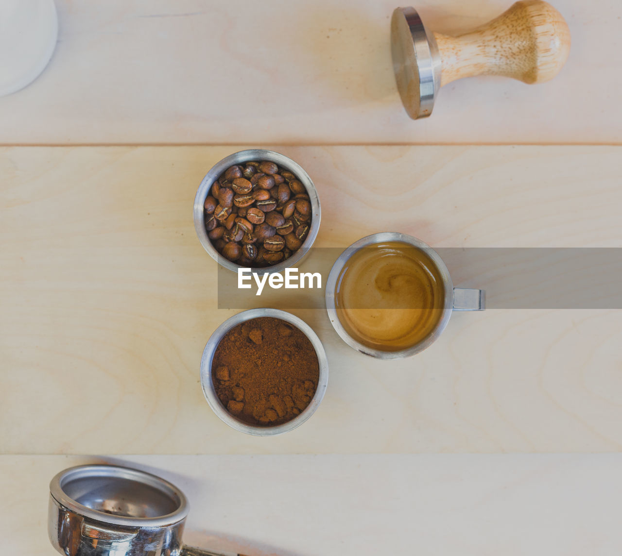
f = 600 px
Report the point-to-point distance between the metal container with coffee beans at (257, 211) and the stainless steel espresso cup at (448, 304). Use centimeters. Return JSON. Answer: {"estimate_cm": 10.8}
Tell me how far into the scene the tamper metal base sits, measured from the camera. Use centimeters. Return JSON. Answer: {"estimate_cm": 31.5}
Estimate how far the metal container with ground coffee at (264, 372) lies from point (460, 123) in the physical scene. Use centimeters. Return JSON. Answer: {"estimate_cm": 18.1}
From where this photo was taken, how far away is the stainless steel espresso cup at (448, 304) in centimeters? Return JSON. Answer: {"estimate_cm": 30.1}
